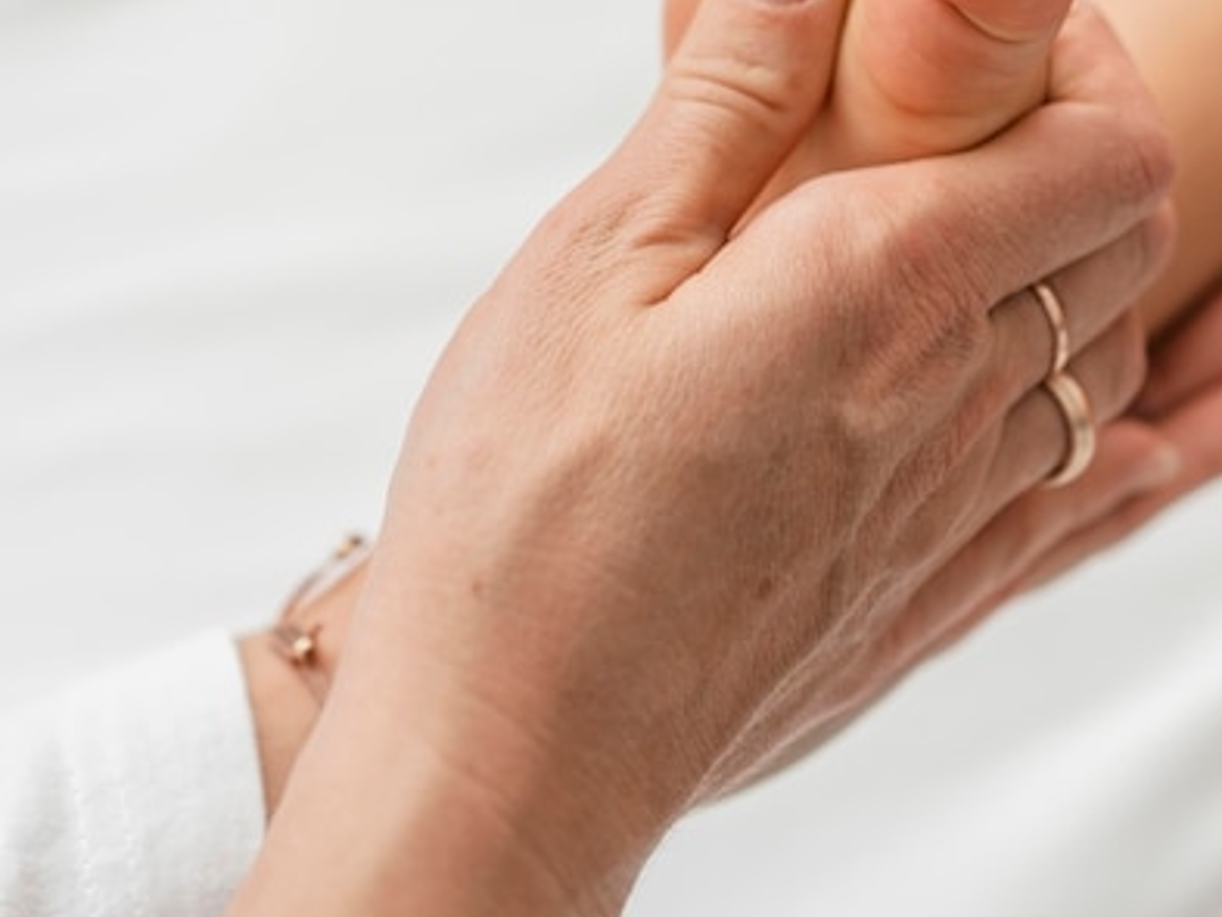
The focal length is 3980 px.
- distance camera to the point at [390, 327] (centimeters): 82.7
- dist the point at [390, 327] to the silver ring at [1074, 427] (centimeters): 18.7
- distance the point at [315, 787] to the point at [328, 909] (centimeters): 2.1
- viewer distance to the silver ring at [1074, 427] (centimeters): 69.5
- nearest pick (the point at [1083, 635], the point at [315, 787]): point at [315, 787]
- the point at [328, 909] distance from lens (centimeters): 54.9
